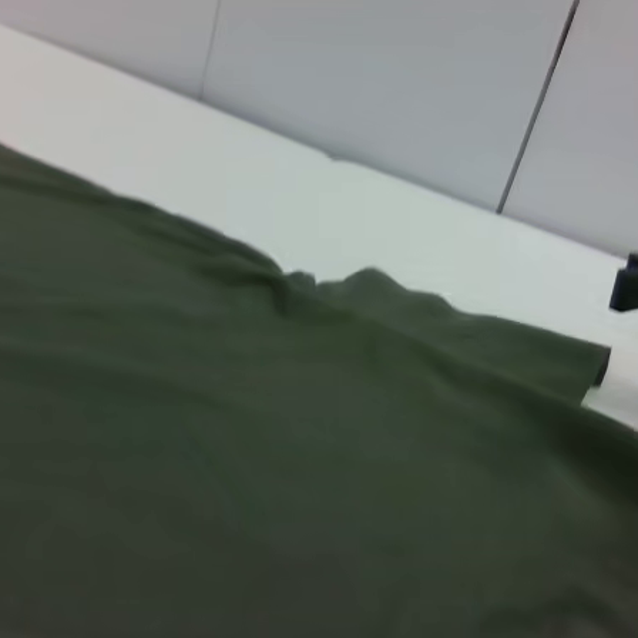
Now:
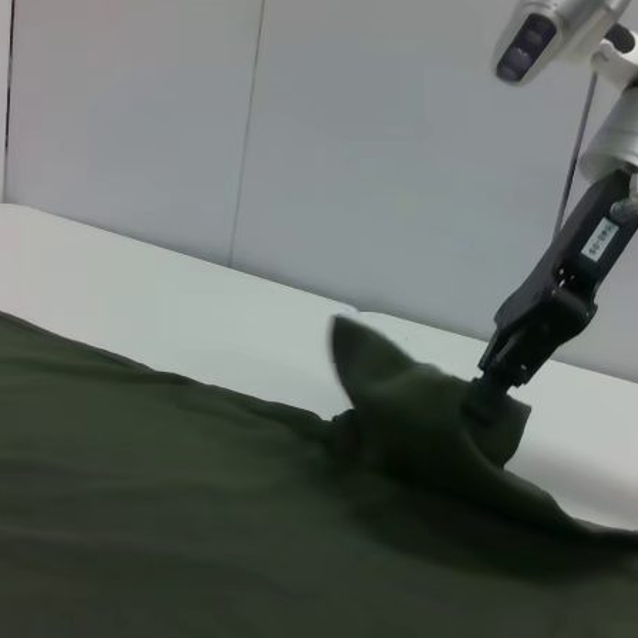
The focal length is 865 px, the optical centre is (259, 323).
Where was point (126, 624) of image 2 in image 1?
[68, 429]
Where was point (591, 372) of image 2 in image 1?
[556, 238]
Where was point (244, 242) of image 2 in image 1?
[216, 76]
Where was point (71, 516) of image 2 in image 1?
[18, 325]
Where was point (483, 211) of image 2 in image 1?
[469, 61]
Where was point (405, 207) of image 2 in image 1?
[389, 50]
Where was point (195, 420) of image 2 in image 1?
[153, 247]
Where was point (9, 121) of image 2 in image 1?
out of view
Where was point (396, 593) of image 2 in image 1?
[342, 422]
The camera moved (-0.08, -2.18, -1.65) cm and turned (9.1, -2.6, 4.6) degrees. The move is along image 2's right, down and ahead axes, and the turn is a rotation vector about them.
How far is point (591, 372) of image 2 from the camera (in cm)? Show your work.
Same point in image 1: (556, 238)
Lens distortion: small
Without the rotation = (556, 238) rotated by (-9.1, 2.6, -4.6) degrees = (597, 350)
Disparity in y = 350 - 372 = -22 px
Pixels from centre = 350 - 323 = 27 px
Depth = (focal length * move down - pixels from centre * move ahead) / disparity = (865 * (-2.18) - 27 * (-1.65)) / (-22) = (-1885.7 - (-44.55)) / (-22) = -1841.15 / (-22) = 83.7 cm
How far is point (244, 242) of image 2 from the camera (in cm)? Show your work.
Same point in image 1: (216, 76)
Lens distortion: small
Without the rotation = (216, 76) rotated by (-9.1, 2.6, -4.6) degrees = (242, 222)
Disparity in y = 222 - 242 = -20 px
Pixels from centre = 222 - 323 = -101 px
Depth = (focal length * move down - pixels from centre * move ahead) / disparity = (865 * (-2.18) - (-101) * (-1.65)) / (-20) = (-1885.7 - 166.65) / (-20) = -2052.35 / (-20) = 102.6 cm
